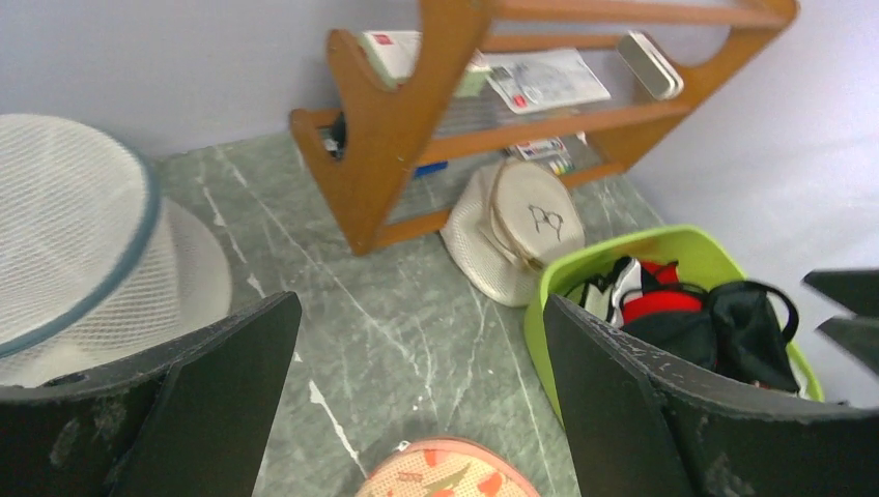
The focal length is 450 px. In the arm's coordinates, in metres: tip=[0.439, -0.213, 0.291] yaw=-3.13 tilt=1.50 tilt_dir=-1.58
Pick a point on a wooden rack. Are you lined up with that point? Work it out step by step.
Wooden rack: at (414, 114)
Going straight down, the gripper lands at: (314, 454)
Gap right in the picture ~ 0.012 m
Gap up in the picture ~ 0.192 m
Picture right, in the arm's axes = (cos(yaw), sin(yaw)) = (cos(-3.13), sin(-3.13)) = (-1.000, -0.012)
Picture up, in the arm's axes = (-sin(yaw), cos(yaw)) = (0.012, -1.000)
Move = gap right * picture right + gap up * picture up = 0.012 * (-1.000, -0.012) + 0.192 * (0.012, -1.000) = (-0.010, -0.192) m
New position = tip + move = (0.439, -0.213) + (-0.010, -0.192) = (0.429, -0.405) m
Length of the move = sqrt((-0.010)**2 + (-0.192)**2) = 0.192 m
Lined up (within 0.02 m)? 0.192 >= 0.02, so no
